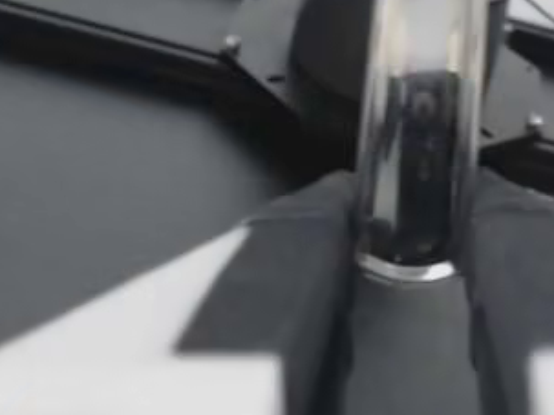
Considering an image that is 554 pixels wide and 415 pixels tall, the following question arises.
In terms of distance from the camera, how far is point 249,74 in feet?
2.217

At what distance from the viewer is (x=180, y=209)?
59.8cm

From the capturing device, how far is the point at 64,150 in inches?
24.47

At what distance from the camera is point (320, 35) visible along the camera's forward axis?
0.664 meters

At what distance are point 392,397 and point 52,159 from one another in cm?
22.1

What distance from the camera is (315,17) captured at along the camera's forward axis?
0.666 m

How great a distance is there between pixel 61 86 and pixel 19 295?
18.2 centimetres

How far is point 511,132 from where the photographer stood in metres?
0.675

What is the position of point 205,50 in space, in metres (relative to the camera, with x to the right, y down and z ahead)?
(-0.043, -0.095, 0.709)

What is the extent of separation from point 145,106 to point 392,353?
223 millimetres

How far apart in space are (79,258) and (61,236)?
18 millimetres

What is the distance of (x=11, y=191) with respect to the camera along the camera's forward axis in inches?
23.06

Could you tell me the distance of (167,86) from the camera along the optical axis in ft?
2.277

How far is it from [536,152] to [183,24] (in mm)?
242

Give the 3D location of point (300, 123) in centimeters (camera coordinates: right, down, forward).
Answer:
(1.3, -4.7, 65.0)

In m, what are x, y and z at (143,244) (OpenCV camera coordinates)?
(-0.063, 0.017, 0.569)

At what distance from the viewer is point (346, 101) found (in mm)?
662
